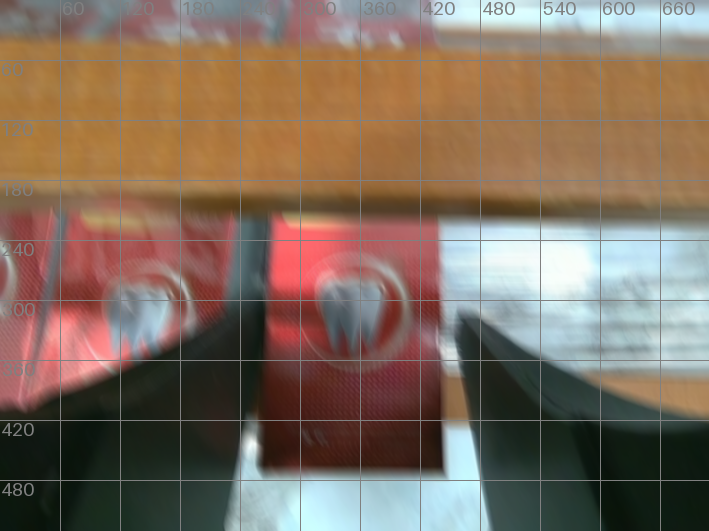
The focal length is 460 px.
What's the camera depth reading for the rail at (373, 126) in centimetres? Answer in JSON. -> {"value_cm": 5.3}
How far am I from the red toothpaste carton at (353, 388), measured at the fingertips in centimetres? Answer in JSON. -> {"value_cm": 3.1}
